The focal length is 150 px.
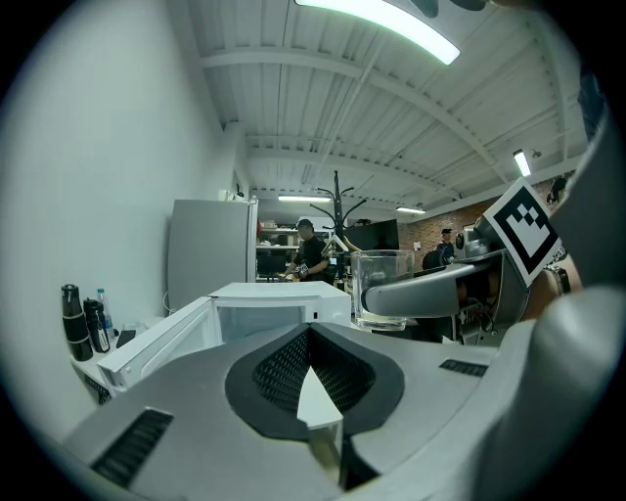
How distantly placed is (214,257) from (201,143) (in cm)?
114.8

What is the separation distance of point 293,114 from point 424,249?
5.40m

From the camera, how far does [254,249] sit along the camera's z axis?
860 mm

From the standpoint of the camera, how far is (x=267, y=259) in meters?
3.20

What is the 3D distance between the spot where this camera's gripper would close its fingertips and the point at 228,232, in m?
0.88

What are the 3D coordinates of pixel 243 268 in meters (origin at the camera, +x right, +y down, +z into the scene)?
(-0.409, 0.115, 0.833)

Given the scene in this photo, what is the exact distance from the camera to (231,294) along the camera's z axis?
427 mm

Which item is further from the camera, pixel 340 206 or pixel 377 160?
pixel 377 160

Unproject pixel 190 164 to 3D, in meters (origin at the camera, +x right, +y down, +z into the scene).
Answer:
(-0.996, -0.697, 0.910)

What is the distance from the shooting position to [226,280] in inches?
31.19

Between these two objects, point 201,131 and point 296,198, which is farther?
point 296,198

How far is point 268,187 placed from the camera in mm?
3516

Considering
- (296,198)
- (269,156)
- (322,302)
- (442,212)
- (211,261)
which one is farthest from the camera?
(442,212)

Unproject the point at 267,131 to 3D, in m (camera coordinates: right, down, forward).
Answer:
(-0.634, -1.706, 1.751)

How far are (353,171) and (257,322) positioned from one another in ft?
10.38

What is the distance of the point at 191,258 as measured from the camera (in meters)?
0.72

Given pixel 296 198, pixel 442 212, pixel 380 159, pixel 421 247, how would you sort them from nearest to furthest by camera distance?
pixel 380 159
pixel 296 198
pixel 442 212
pixel 421 247

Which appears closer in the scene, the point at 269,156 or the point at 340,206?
the point at 340,206

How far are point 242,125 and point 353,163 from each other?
75.43 inches

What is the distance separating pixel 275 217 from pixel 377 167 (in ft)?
9.17

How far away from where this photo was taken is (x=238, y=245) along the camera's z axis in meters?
0.83

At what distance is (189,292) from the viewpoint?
2.303 ft

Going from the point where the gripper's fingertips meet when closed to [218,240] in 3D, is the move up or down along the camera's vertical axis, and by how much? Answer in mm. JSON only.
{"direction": "up", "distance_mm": 108}

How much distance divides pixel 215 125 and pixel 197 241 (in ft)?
4.75

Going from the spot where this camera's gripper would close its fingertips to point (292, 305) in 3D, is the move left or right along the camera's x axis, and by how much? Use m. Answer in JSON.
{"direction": "left", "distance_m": 0.065}

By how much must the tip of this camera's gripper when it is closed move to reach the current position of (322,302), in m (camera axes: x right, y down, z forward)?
(0.024, 0.107, 0.317)

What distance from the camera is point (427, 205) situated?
13.360 feet
